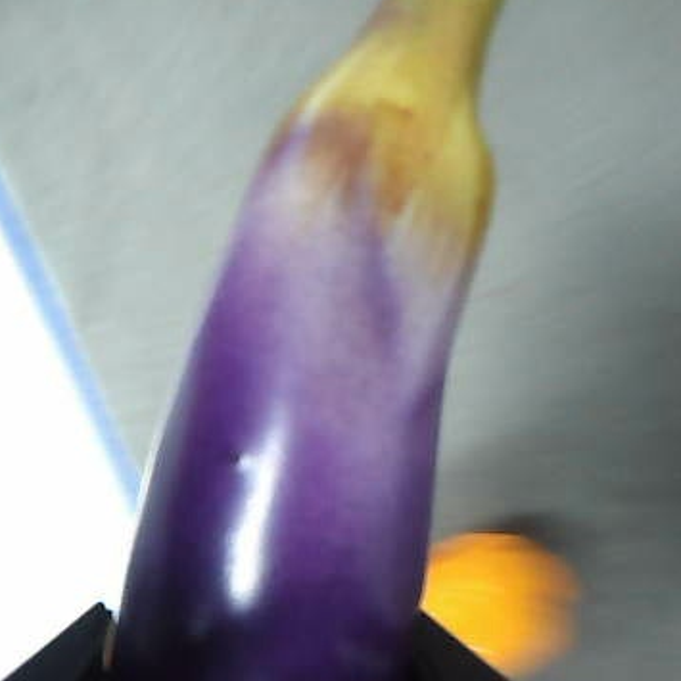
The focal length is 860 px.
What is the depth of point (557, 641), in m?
0.306
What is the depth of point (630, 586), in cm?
30.0
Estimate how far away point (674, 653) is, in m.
0.302
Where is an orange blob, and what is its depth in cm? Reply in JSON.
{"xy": [497, 603], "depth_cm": 27.1}
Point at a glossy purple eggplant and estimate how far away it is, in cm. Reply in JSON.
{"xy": [286, 538], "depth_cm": 8.8}
